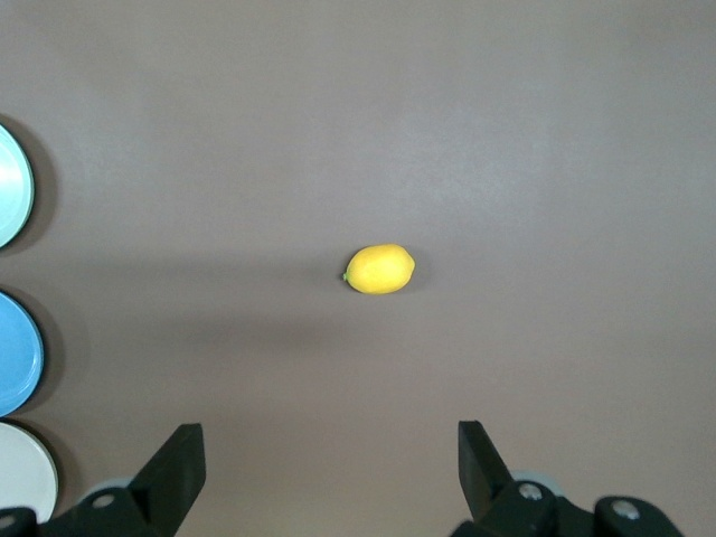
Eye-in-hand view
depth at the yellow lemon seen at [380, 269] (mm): 529
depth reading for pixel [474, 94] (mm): 545
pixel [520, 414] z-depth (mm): 605
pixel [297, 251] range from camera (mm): 582
